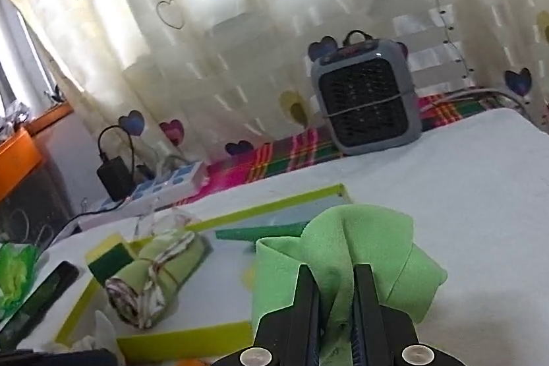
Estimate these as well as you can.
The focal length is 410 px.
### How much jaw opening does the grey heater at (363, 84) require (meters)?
0.116

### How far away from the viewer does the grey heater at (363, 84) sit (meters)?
0.465

